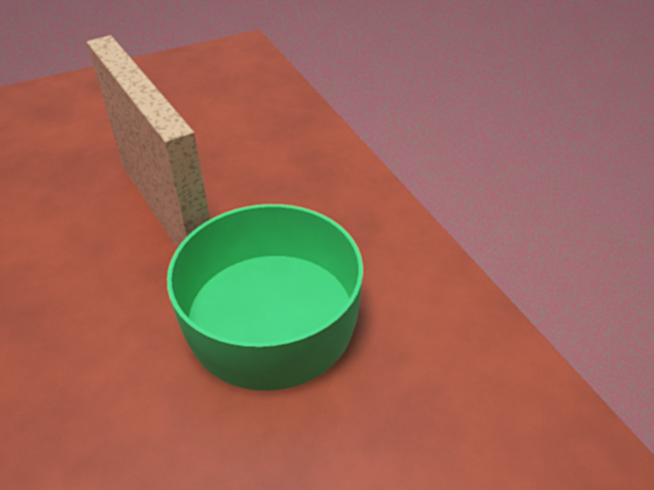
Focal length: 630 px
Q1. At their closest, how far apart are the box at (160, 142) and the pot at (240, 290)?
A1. about 0.6 centimetres

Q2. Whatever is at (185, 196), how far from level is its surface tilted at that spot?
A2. about 90 degrees

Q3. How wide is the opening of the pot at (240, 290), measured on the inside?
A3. about 11.7 centimetres

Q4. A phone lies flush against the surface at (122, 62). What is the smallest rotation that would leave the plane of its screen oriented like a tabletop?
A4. about 0 degrees

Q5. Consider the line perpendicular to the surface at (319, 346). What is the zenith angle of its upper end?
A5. about 88 degrees

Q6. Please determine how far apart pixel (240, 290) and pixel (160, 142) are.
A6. about 11.7 centimetres

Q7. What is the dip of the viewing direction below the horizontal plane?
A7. about 44 degrees

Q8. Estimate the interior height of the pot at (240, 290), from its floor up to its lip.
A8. about 4.6 centimetres

